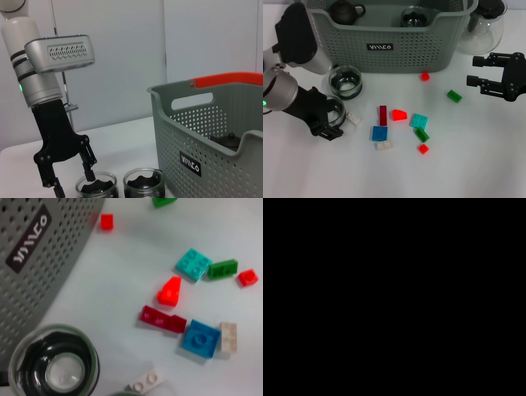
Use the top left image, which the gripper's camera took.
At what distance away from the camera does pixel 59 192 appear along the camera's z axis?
0.403 metres

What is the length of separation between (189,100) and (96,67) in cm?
33.7

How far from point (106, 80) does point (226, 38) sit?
16.41 inches

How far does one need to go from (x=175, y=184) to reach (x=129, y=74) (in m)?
0.519

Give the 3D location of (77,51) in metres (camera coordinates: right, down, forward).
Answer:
(-0.085, -0.073, 0.378)

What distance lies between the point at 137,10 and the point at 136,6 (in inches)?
0.42

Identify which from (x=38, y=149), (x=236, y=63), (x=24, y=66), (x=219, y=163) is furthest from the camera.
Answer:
(x=38, y=149)

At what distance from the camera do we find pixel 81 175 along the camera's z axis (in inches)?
23.38

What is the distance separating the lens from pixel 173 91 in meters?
0.551

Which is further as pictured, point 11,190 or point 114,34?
point 114,34

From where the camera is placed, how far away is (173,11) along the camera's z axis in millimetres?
833

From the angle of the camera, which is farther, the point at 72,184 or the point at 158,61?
the point at 158,61

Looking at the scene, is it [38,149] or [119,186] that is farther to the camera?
[38,149]

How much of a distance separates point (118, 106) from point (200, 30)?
38.8 cm

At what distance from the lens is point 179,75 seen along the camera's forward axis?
2.840ft

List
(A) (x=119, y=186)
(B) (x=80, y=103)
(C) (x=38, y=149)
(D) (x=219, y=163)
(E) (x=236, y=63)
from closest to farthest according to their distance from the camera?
(D) (x=219, y=163) → (A) (x=119, y=186) → (E) (x=236, y=63) → (C) (x=38, y=149) → (B) (x=80, y=103)

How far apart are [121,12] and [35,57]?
54.5cm

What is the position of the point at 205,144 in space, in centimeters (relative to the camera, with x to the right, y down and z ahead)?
(9.4, 5.8, 32.7)

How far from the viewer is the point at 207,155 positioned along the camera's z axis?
340 mm

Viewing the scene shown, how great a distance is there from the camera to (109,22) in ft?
2.737

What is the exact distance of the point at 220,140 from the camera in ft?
1.890

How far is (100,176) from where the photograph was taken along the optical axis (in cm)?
51.2

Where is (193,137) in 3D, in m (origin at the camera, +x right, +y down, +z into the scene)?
(0.084, 0.053, 0.350)
